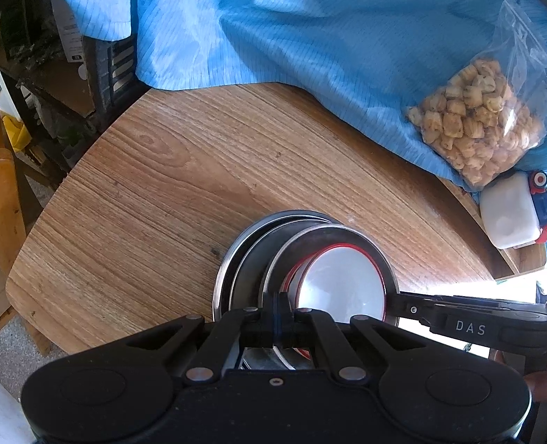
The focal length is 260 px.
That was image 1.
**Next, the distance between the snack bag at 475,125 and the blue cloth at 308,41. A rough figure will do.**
Approx. 22 cm

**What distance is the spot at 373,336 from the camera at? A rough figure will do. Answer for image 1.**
Approx. 8 cm

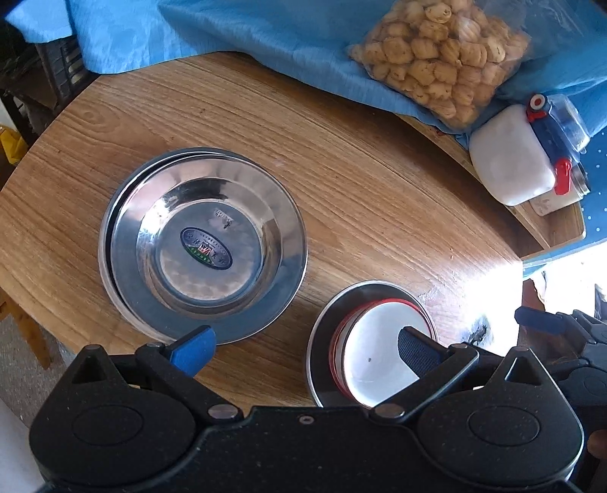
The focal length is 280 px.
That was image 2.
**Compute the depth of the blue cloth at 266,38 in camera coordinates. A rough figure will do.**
Approx. 24 cm

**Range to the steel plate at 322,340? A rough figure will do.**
Approx. 20 cm

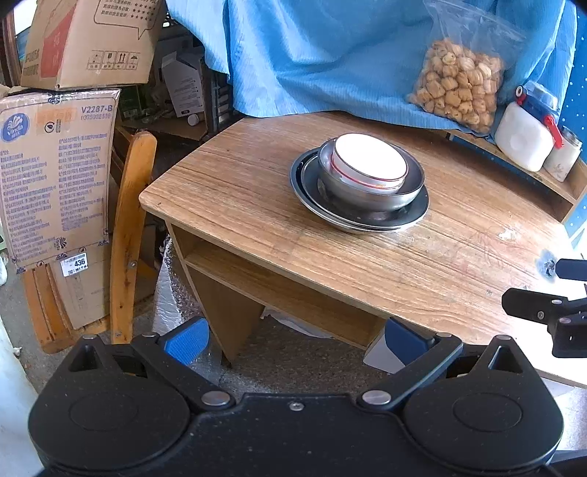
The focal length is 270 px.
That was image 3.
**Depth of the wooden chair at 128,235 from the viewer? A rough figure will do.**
Approx. 43 cm

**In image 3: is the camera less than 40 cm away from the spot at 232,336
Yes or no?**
No

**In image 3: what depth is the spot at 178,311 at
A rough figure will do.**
Approx. 51 cm

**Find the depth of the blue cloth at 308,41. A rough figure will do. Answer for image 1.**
Approx. 26 cm

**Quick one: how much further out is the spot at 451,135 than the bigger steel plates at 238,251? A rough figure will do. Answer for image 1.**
Approx. 6 cm

